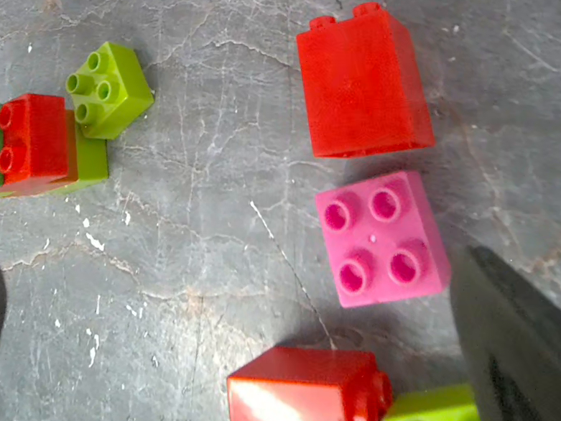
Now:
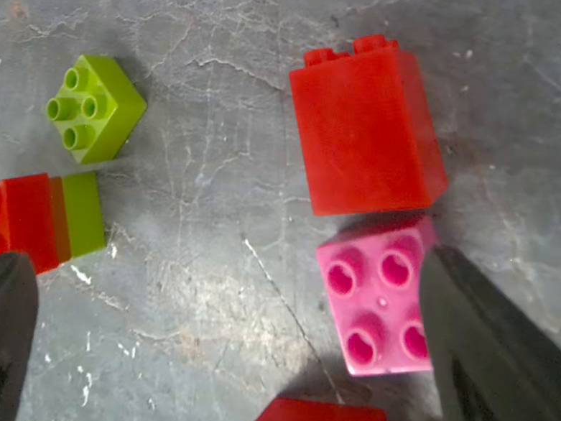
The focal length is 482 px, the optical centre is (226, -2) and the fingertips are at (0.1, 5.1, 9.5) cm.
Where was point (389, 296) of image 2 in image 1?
[378, 231]
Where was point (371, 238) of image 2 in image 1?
[364, 182]
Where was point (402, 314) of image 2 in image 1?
[391, 246]
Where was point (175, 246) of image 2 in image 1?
[186, 211]
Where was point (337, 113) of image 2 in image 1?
[336, 68]
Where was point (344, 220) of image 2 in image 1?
[341, 172]
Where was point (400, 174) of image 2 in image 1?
[391, 121]
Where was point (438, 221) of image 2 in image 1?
[427, 177]
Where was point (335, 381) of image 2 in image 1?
[329, 329]
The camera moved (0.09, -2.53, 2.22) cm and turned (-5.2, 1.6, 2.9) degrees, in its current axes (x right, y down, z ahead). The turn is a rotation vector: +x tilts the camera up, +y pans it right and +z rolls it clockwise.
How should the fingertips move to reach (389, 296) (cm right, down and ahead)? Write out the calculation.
In image 1: (378, 231)
Lens distortion: small
Without the rotation = (378, 231) rotated by (5.2, -1.6, -2.9) degrees = (368, 170)
Shift in y = 170 − 296 = -126 px
Pixels from centre = 170 − (-2) = 172 px
Depth = (focal length × move down − pixels from centre × move ahead) ÷ shift = (482 × (-2.53) − 172 × 2.22) ÷ (-126) = (-1219.46 − 381.84) ÷ (-126) = -1601.3 ÷ (-126) = 12.7 cm
Right of the camera ≈ 4.3 cm
Down from the camera ≈ 7.3 cm
From the fingertips = (right, down, depth) − fingertips = (4.3, 7.3, 12.7) − (0.1, 5.1, 9.5) = (4.2, 2.2, 3.2) cm
Between the fingers? no
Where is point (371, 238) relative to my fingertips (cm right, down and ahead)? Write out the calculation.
In image 1: (364, 182)
Lens distortion: small
Without the rotation = (364, 182) rotated by (5.2, -1.6, -2.9) degrees = (353, 126)
Shift in y = 126 − 238 = -112 px
Pixels from centre = 126 − (-2) = 128 px
Depth = (focal length × move down − pixels from centre × move ahead) ÷ shift = (482 × (-2.53) − 128 × 2.22) ÷ (-112) = (-1219.46 − 284.16) ÷ (-112) = -1503.62 ÷ (-112) = 13.4 cm
Right of the camera ≈ 4.0 cm
Down from the camera ≈ 6.2 cm
From the fingertips = (right, down, depth) − fingertips = (4.0, 6.2, 13.4) − (0.1, 5.1, 9.5) = (3.9, 1.1, 3.9) cm
Between the fingers? no
